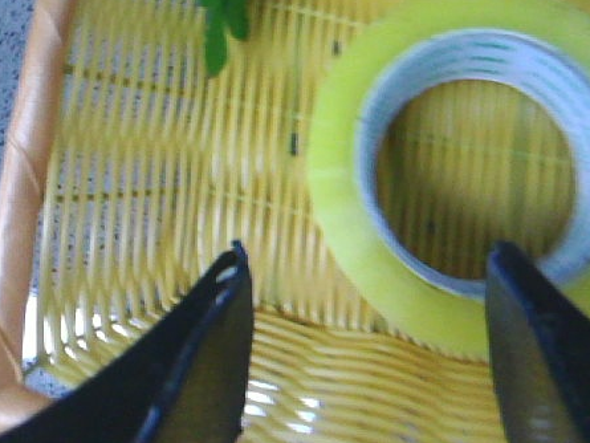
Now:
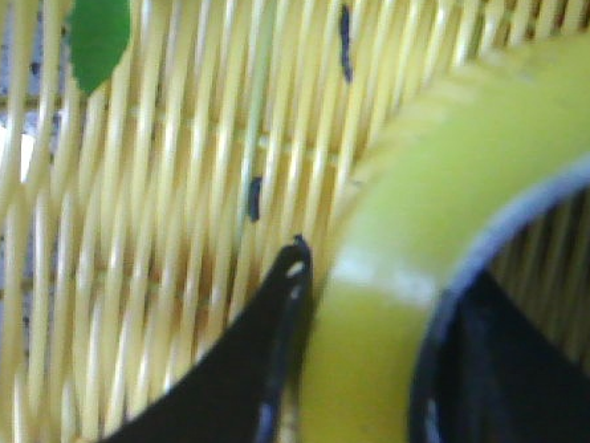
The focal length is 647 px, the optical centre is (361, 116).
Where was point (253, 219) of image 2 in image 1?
[293, 156]
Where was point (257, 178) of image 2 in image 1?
[295, 134]
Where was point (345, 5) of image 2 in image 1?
[335, 40]
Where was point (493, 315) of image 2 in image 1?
on the gripper
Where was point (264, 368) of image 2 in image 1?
on the gripper
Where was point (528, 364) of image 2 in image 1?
on the gripper
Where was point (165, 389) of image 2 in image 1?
on the gripper
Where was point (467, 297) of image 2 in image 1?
on the gripper
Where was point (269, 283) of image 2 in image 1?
on the gripper
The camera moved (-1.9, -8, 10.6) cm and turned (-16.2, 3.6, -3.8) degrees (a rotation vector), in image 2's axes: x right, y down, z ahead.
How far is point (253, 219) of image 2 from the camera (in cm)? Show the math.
In image 1: (293, 156)
Lens distortion: small
Without the rotation = (293, 156) rotated by (16.2, -3.6, 3.8) degrees = (253, -36)
Shift in y = -36 - 219 = -255 px
Pixels from centre = -36 - 116 = -152 px
Depth = (focal length * move down - pixels from centre * move ahead) / shift = (647 * (-8) - (-152) * 10.6) / (-255) = (-5176 - (-1611.2)) / (-255) = -3564.8 / (-255) = 14.0 cm
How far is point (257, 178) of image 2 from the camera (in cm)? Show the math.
In image 1: (295, 134)
Lens distortion: small
Without the rotation = (295, 134) rotated by (16.2, -3.6, 3.8) degrees = (256, -59)
Shift in y = -59 - 178 = -237 px
Pixels from centre = -59 - 116 = -175 px
Depth = (focal length * move down - pixels from centre * move ahead) / shift = (647 * (-8) - (-175) * 10.6) / (-237) = (-5176 - (-1855)) / (-237) = -3321 / (-237) = 14.0 cm
